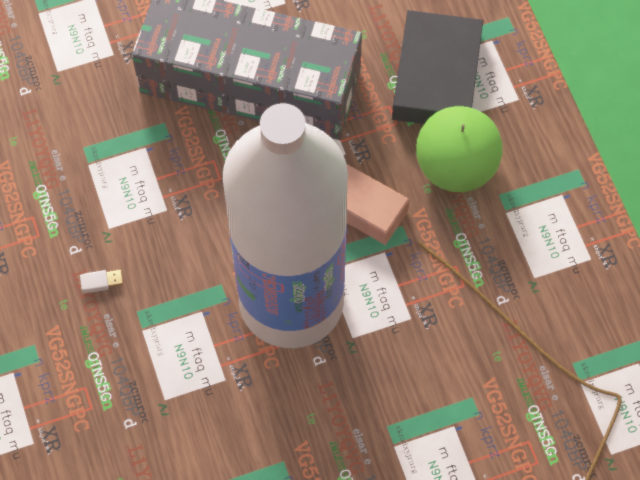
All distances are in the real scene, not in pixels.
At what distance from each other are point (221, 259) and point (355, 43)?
215 mm

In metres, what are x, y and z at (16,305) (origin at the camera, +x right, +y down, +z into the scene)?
(-0.252, 0.054, 1.362)

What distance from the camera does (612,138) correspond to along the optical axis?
90.41 inches

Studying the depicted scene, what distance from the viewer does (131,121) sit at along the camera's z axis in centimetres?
143.1

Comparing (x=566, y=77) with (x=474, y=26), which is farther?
(x=566, y=77)

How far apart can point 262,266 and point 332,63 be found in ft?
0.822

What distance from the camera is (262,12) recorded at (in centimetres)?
139.6

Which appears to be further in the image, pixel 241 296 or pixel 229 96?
pixel 229 96

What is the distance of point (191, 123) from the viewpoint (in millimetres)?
1430

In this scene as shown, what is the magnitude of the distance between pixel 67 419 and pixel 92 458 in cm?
3.9

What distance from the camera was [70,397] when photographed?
4.361ft

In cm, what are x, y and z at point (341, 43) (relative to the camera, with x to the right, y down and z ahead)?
(1.8, -16.6, 138.4)

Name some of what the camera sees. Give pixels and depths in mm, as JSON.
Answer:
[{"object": "USB stick", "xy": [100, 280], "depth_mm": 1362}, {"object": "box", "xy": [436, 65], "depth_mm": 1422}]

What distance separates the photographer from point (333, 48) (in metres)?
1.382

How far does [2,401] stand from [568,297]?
47.3 cm

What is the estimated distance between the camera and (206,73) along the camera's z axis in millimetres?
1375

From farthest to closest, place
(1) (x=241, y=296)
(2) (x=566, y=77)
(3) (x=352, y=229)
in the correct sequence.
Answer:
1. (2) (x=566, y=77)
2. (3) (x=352, y=229)
3. (1) (x=241, y=296)

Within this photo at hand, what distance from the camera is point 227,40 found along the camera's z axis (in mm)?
1385
